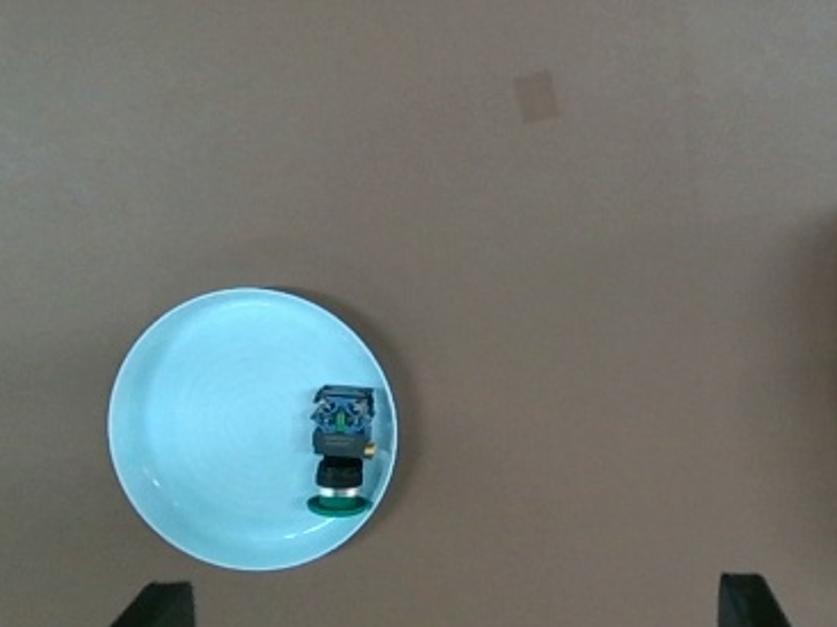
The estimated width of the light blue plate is 186 millimeters.
